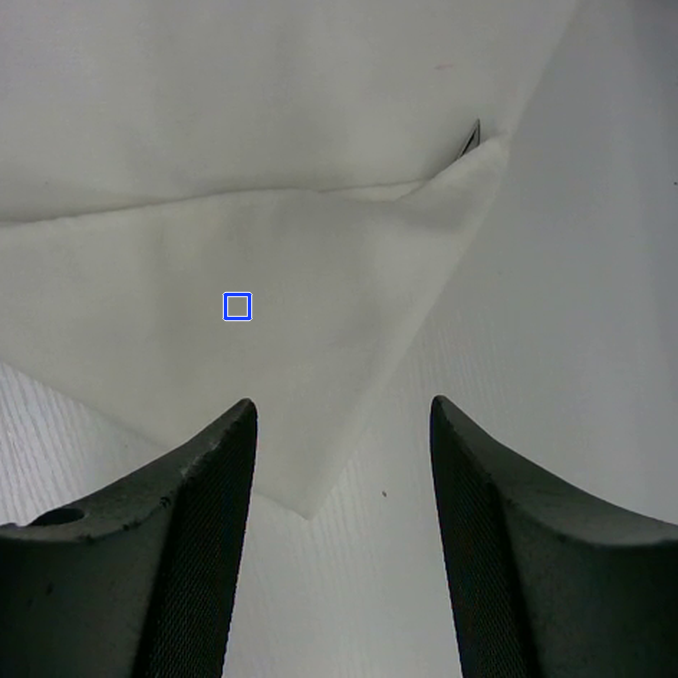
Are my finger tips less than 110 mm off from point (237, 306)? no
